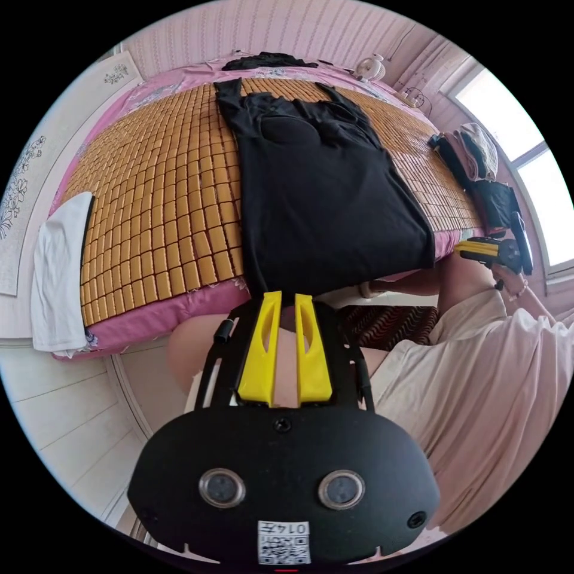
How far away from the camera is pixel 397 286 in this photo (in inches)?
26.33

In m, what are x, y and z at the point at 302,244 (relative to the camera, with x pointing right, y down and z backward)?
(0.023, -0.077, -0.262)

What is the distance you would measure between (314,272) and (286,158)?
0.789 ft

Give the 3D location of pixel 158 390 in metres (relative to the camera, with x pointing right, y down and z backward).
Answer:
(-0.680, 0.514, -0.637)

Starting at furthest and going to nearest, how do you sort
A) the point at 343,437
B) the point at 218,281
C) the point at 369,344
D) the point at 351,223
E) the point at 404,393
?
the point at 369,344
the point at 351,223
the point at 218,281
the point at 404,393
the point at 343,437

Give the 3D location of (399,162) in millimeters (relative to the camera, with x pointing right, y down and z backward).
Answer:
(351, -410, -366)

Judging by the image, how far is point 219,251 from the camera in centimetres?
24.4

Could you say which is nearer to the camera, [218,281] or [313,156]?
[218,281]

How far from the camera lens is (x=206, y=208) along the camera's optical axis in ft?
0.808

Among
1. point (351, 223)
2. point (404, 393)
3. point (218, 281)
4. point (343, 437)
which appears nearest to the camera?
point (343, 437)

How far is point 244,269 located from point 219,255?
46 mm

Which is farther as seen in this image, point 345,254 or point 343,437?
point 345,254

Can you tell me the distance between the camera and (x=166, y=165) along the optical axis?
0.800 feet

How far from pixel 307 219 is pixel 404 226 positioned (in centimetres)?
23.5

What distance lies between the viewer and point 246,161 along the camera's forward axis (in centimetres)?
26.0

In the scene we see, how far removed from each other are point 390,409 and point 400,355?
0.101 m

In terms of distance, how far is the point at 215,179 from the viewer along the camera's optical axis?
253 mm

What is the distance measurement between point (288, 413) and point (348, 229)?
11.83 inches

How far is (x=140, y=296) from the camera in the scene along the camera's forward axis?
21.9 cm

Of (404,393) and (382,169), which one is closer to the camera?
(404,393)

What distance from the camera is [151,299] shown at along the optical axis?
0.222m

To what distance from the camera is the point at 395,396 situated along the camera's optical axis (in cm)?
16.0

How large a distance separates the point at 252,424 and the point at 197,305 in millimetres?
240
